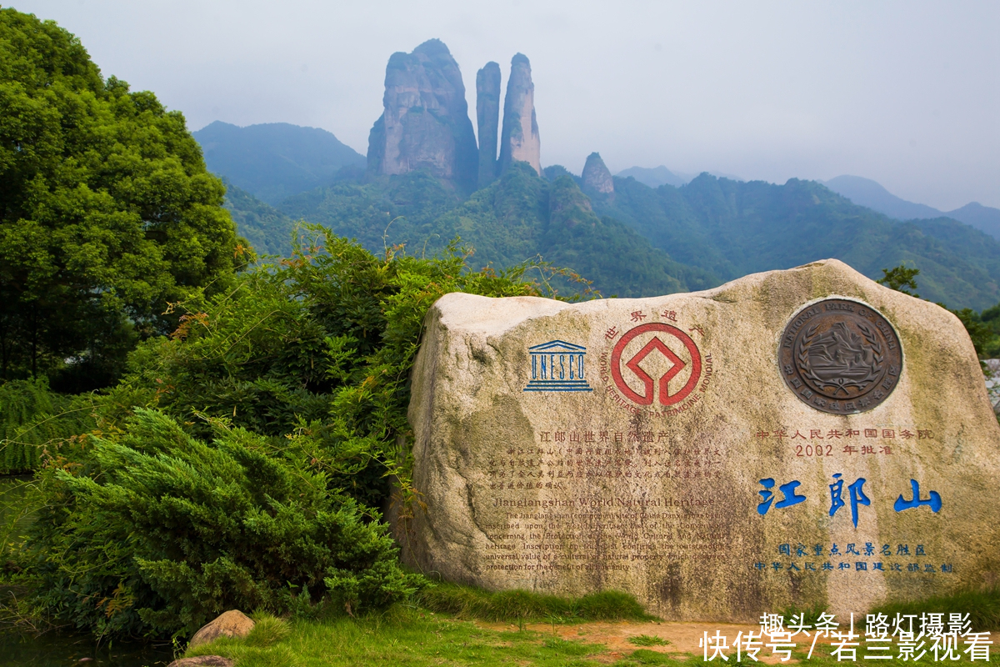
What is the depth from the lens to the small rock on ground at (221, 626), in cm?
349.2
